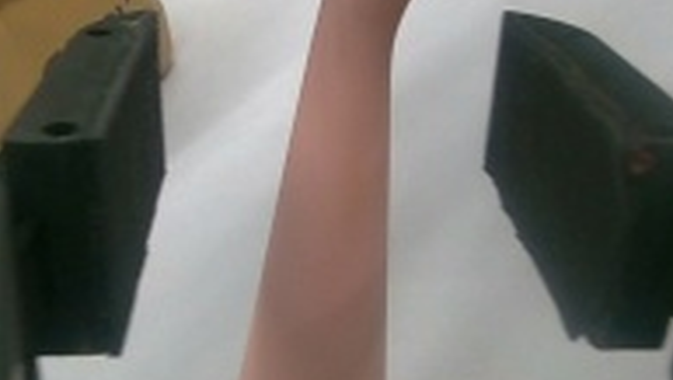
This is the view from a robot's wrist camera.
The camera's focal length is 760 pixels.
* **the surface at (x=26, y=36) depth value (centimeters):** 21
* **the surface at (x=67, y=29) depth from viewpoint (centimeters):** 22
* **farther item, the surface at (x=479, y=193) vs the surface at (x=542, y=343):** surface at (x=479, y=193)
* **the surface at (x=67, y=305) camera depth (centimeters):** 8
